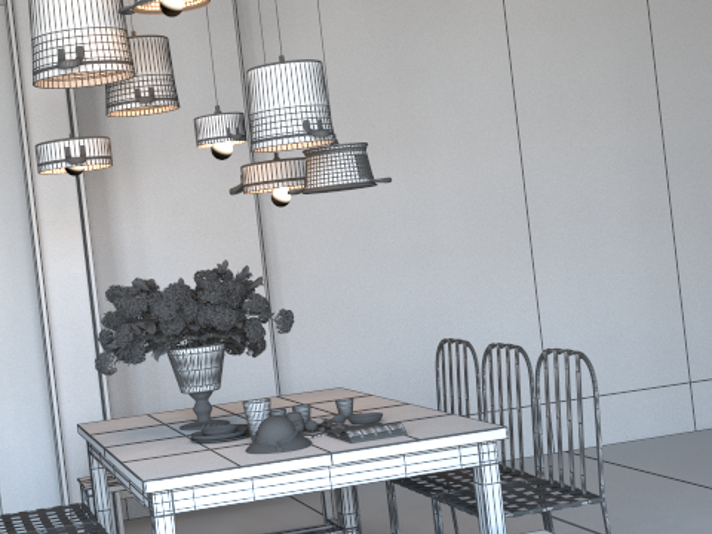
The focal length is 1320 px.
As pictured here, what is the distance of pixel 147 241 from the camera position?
745 cm

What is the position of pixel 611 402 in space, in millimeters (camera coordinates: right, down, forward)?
(1605, 859, 8567)

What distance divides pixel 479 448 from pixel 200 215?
11.4 feet

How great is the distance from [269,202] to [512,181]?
1.58 m

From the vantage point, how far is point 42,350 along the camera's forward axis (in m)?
7.25

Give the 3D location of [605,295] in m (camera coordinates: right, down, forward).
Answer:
(1.57, 0.18, 8.57)

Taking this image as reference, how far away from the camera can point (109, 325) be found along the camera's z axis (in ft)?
17.0

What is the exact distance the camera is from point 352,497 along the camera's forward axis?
604 centimetres

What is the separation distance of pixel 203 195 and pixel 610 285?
2.73m

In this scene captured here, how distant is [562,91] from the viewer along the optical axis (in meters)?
8.49

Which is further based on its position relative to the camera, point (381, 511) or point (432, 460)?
point (381, 511)

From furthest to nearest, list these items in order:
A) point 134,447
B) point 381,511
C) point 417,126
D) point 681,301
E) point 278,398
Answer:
point 681,301 → point 417,126 → point 381,511 → point 278,398 → point 134,447

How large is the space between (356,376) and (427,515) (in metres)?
1.31

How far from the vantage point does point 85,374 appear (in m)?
6.88

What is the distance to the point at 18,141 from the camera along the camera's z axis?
7220 millimetres

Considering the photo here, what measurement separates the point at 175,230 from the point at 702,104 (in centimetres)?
361

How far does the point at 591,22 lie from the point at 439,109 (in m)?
1.18

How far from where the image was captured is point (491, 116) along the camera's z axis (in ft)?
27.3

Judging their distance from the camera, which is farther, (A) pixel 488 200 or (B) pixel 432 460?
(A) pixel 488 200

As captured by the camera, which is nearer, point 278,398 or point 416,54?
point 278,398

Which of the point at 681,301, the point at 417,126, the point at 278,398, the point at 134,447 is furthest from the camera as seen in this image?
the point at 681,301

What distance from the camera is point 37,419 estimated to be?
7232 mm

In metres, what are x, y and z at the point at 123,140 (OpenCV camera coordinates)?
(-1.32, -0.72, 7.41)
